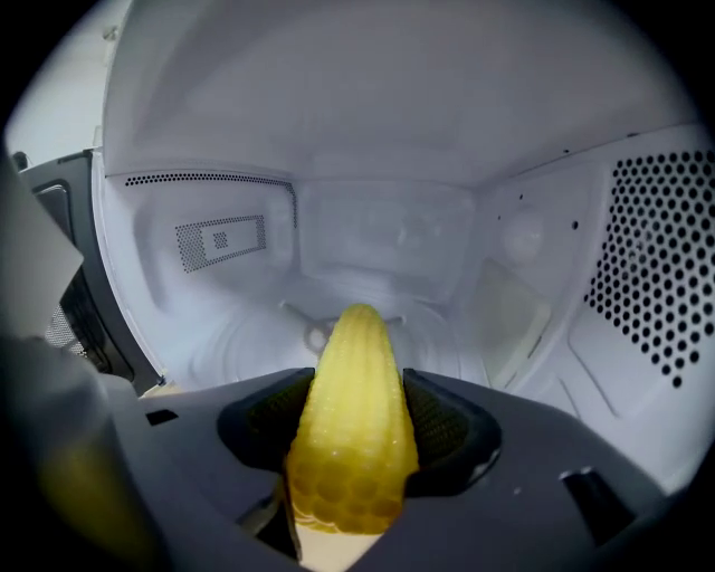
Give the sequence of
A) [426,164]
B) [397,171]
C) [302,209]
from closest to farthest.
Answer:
[426,164] < [397,171] < [302,209]

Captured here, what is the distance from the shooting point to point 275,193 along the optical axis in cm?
21.8

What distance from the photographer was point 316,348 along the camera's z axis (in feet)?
0.544

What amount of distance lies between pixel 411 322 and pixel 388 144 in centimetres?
20.4

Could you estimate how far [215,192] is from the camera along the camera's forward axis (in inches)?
5.31

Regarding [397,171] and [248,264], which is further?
[248,264]

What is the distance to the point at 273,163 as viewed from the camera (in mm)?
165

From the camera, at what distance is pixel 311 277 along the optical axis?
0.302m

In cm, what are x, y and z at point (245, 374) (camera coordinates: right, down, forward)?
(-9.9, 7.8, 12.2)

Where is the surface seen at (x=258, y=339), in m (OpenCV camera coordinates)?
(-0.107, 0.057, 0.162)

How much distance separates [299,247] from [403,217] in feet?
0.616

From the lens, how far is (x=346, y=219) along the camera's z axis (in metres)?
0.258

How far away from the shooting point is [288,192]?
23.9cm

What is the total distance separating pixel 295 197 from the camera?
0.830 feet

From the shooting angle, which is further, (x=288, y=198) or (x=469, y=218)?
(x=288, y=198)

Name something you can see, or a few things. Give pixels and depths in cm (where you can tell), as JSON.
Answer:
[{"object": "corn", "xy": [352, 447]}, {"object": "round floor", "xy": [257, 335], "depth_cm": 16.5}]

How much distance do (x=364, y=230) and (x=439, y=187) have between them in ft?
0.412

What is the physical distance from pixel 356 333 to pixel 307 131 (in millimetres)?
172
